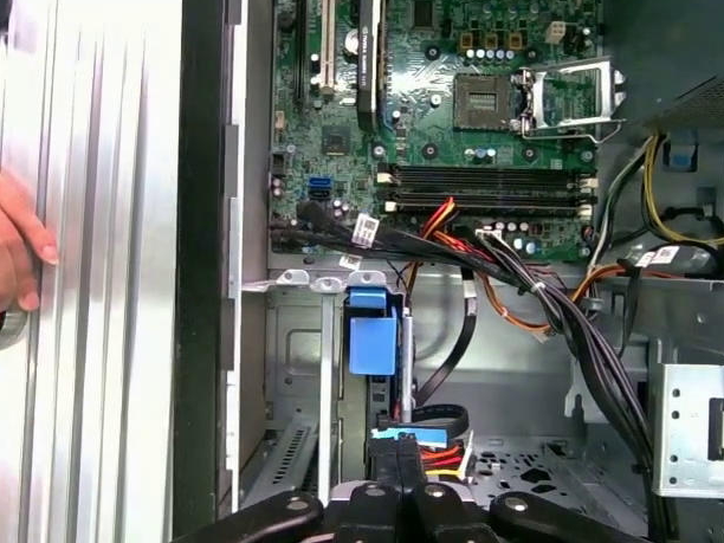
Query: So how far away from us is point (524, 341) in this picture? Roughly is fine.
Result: 37 cm or so.
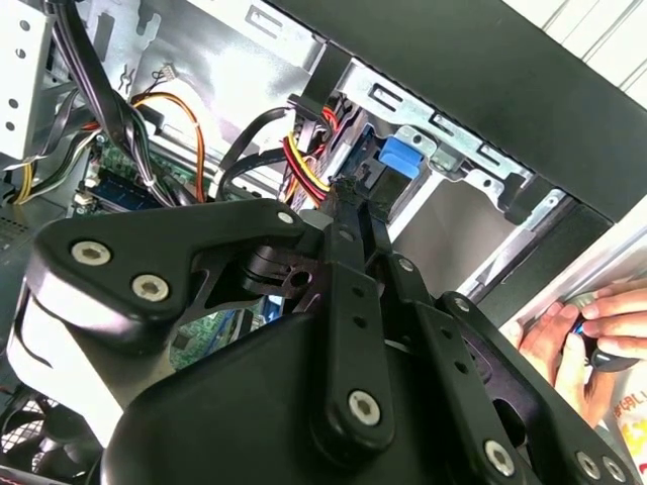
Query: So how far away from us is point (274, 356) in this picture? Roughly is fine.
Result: 7 cm or so.
